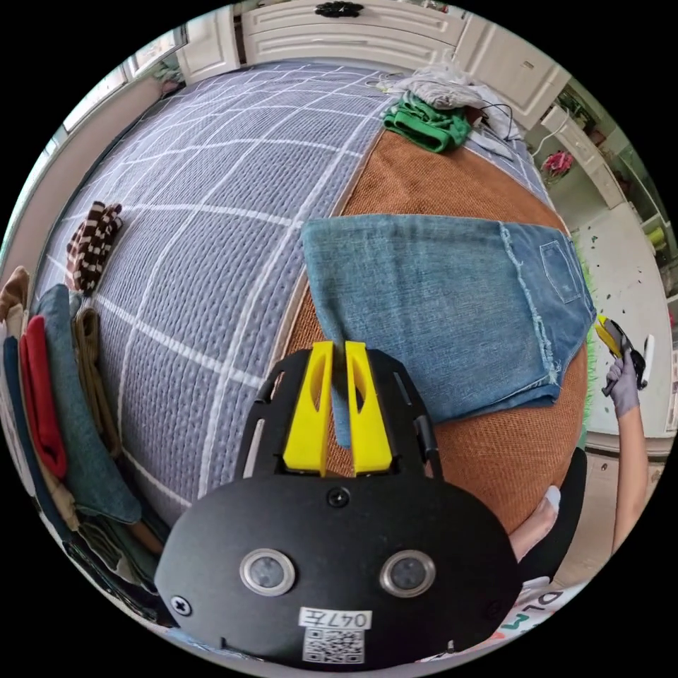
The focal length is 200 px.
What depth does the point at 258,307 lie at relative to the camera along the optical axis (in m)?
0.29

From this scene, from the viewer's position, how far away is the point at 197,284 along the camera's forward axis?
0.28 m

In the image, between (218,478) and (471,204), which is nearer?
(218,478)

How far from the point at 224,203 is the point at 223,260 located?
154 mm

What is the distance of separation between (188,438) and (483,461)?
0.53 m

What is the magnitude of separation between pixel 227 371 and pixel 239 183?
0.40 metres

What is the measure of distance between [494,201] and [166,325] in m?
0.84

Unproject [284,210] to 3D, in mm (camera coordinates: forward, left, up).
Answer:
(316, 106, 256)

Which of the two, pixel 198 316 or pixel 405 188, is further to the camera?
pixel 405 188

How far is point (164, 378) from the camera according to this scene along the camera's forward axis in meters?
0.26

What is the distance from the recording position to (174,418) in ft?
0.83

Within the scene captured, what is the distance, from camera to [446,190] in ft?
1.15

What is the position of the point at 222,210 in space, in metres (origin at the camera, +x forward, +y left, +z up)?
(0.305, 0.242, 0.274)

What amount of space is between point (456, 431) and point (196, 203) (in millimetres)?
695

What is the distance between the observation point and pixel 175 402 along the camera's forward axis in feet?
0.84

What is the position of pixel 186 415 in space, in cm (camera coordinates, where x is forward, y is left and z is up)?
(25.5, 25.4, -11.5)

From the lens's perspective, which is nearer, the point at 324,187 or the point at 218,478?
the point at 218,478

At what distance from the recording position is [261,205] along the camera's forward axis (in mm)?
313

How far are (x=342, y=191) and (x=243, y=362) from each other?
0.37 metres

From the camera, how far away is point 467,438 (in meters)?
0.28

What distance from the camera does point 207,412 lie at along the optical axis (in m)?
0.26
